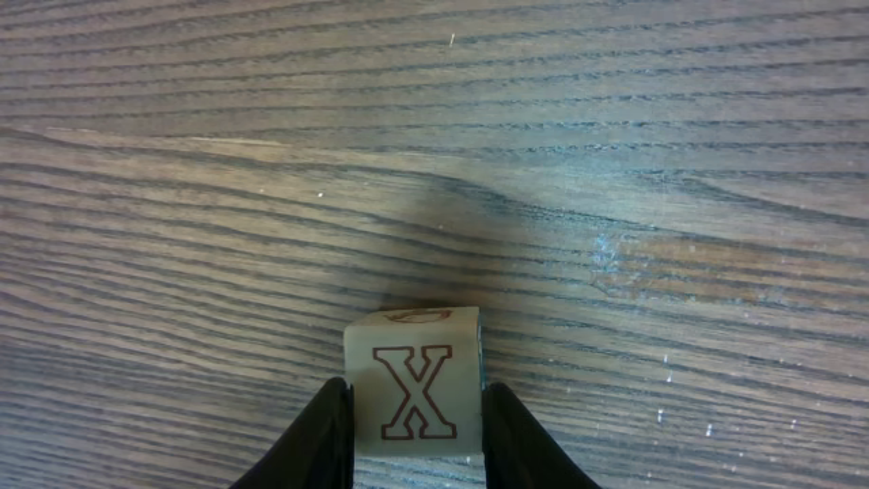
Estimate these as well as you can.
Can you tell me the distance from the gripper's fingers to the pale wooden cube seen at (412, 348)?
13 millimetres
